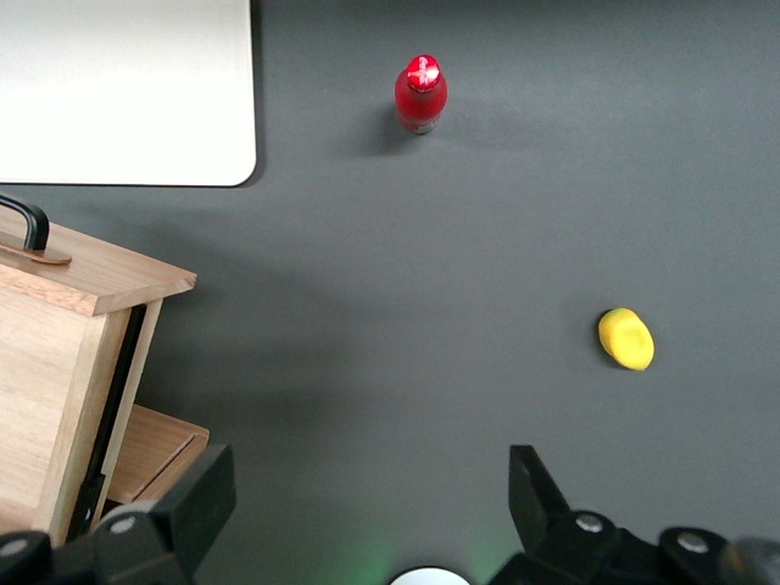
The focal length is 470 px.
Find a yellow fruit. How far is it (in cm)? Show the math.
Pixel: (624, 336)
Endpoints: (603, 315), (650, 363)
Span in pixels = √((650 - 603)² + (363 - 315)²) = 67 px
Actual span ≈ 7.9 cm
Distance from the camera = focal length × actual span / span in pixels = 470 × 7.9 / 67 = 55.4 cm
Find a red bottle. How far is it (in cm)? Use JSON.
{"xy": [421, 93], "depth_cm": 39.7}
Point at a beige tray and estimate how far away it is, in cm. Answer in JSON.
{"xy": [122, 85], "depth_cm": 56.1}
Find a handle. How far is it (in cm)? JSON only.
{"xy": [32, 221], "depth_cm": 33.3}
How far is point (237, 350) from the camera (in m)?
0.623
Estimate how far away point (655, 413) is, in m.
0.635
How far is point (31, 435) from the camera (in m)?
0.415
